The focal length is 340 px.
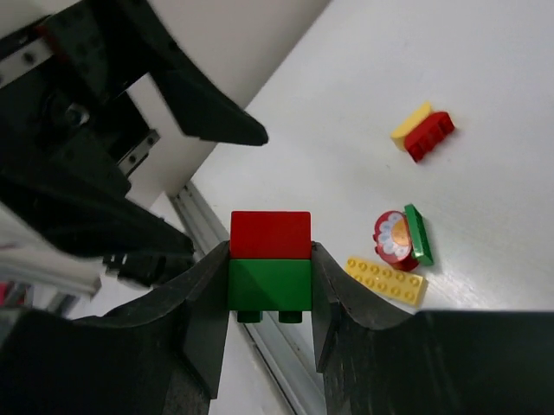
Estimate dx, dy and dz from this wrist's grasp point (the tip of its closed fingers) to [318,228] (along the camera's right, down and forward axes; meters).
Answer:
(0.053, 0.015, 0.334)

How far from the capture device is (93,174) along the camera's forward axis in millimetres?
197

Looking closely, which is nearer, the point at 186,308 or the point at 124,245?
the point at 186,308

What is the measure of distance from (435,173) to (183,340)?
39.7cm

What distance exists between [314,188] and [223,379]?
0.990 ft

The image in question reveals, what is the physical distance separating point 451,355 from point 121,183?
0.221 meters

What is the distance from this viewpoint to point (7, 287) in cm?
124.8

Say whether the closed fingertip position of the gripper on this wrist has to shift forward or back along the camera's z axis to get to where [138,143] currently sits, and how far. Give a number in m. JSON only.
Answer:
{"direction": "forward", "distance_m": 0.083}

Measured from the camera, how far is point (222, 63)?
76.6 centimetres

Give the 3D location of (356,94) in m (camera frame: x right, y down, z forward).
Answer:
(0.119, -0.183, 0.561)

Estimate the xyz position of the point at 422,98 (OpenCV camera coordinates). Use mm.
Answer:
(192, -149, 470)

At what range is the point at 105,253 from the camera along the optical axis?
18.7 centimetres

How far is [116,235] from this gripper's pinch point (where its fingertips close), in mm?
85

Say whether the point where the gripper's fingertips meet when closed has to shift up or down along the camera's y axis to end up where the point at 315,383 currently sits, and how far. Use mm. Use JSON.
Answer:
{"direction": "down", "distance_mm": 188}

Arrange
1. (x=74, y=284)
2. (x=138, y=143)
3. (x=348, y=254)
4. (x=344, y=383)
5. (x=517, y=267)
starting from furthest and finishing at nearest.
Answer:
(x=74, y=284) > (x=348, y=254) > (x=517, y=267) > (x=138, y=143) > (x=344, y=383)

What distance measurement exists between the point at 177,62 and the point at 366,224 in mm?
309

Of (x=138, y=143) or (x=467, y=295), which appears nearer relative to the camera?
(x=138, y=143)

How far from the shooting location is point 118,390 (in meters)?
0.053

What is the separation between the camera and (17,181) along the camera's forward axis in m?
0.144

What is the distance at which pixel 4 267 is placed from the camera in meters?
0.704

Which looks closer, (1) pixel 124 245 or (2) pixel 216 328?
(2) pixel 216 328

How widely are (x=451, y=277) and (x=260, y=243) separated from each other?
0.285 m

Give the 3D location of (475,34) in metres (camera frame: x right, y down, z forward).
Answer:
(0.264, -0.236, 0.463)

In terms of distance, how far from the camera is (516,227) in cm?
32.7

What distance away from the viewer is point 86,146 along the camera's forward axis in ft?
0.631

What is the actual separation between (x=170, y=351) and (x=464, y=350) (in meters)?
0.055

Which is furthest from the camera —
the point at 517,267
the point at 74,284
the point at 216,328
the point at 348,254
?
the point at 74,284
